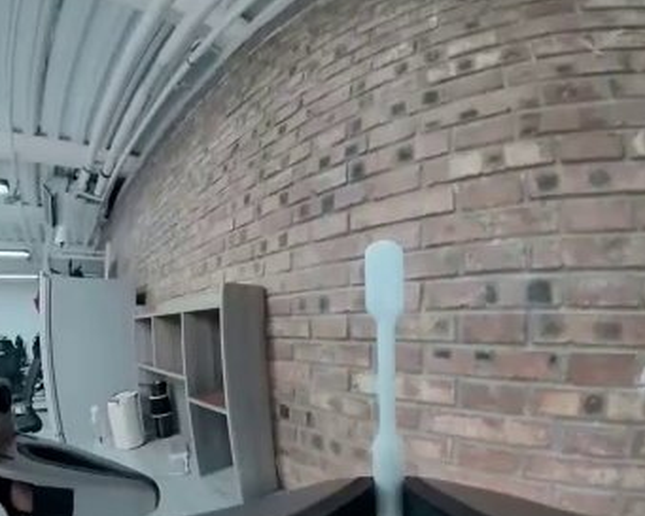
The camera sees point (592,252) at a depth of 31 centimetres.
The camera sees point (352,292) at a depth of 61 centimetres.
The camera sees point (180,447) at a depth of 98 centimetres.
